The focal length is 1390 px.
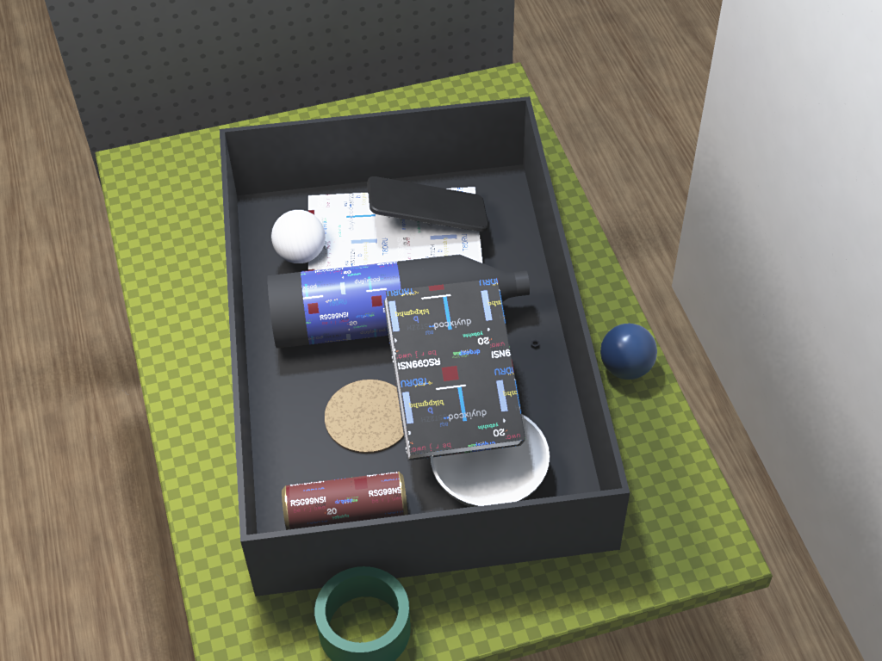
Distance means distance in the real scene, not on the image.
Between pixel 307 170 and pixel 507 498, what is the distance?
1.806 feet

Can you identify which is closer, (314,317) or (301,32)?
(314,317)

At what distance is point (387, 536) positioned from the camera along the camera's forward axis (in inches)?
56.57

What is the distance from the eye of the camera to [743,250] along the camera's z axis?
220.1 centimetres

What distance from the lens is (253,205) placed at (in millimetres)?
1848

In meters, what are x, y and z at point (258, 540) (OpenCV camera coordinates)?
(-0.184, 0.212, 1.408)

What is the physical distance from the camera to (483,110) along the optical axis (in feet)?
5.898

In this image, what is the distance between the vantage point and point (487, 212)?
6.016ft

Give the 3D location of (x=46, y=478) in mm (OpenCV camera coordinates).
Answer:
(-663, 249, 2345)

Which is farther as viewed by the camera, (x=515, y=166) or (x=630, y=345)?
(x=515, y=166)

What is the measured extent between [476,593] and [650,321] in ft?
3.693

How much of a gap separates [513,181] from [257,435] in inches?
20.09

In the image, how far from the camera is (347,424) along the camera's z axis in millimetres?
1626

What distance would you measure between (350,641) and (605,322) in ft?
1.760

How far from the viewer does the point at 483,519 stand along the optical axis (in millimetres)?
1435

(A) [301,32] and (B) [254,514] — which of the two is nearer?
(B) [254,514]

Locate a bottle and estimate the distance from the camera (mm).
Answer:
(363,294), 1638 mm

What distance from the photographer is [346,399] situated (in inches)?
64.88

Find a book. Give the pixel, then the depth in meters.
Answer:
[453, 369], 1.551 meters
